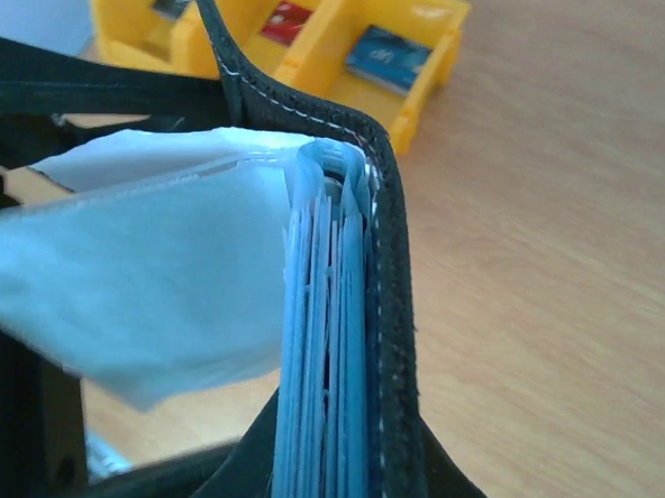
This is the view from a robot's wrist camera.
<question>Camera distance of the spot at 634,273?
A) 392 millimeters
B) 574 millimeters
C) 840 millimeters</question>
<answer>A) 392 millimeters</answer>
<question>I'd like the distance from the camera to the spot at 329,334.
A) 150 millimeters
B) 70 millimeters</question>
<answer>B) 70 millimeters</answer>
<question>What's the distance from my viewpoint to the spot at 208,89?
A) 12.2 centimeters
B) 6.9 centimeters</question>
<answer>A) 12.2 centimeters</answer>
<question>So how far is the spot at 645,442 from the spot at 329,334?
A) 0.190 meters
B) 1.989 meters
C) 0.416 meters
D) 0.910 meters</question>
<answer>C) 0.416 meters</answer>
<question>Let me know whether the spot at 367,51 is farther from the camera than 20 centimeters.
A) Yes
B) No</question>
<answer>A) Yes</answer>
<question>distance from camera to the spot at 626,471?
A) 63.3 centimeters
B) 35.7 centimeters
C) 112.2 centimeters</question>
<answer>B) 35.7 centimeters</answer>
